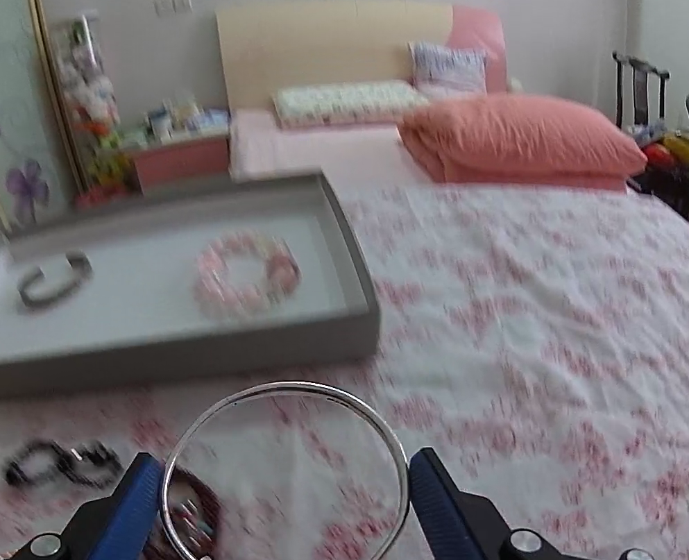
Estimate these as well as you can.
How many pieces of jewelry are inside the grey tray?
There are two pieces of jewelry inside the tray.

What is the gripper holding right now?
A thin silver bangle.

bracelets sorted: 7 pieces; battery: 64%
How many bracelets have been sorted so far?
So far, 7 bracelets have been sorted.

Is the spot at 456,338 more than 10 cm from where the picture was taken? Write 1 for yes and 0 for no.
1

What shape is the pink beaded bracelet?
Round, like a ring.

